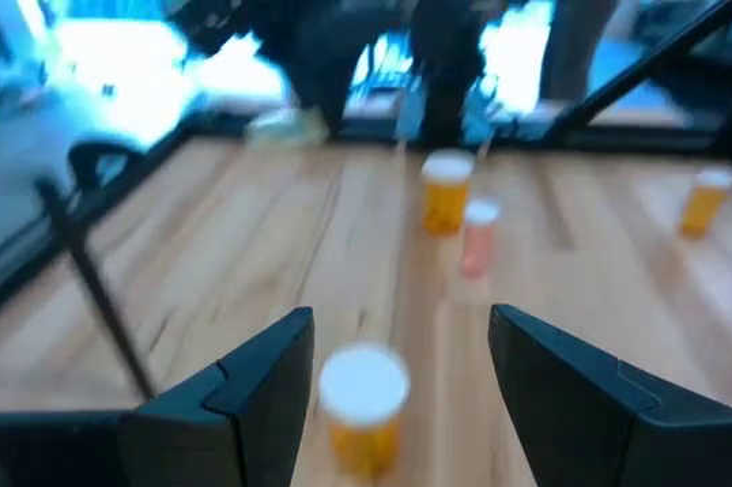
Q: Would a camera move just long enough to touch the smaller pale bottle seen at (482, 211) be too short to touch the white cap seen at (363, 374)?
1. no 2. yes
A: 1.
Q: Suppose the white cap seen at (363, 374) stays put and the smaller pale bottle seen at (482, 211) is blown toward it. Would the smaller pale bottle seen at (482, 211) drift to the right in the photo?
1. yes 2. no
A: 2.
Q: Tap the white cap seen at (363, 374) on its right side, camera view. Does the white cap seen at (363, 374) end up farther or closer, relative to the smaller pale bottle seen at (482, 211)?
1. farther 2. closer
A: 1.
